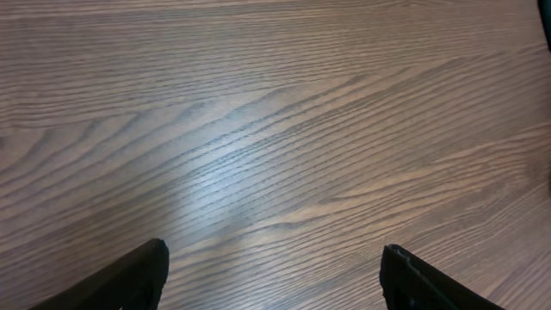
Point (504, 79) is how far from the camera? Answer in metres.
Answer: 0.405 m
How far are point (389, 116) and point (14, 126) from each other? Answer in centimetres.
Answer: 34.7 cm
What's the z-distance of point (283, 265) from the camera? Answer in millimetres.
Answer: 257 mm
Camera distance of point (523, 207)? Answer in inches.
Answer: 14.8 in
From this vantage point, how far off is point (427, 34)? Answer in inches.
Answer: 14.4 in
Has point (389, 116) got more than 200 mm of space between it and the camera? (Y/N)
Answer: Y
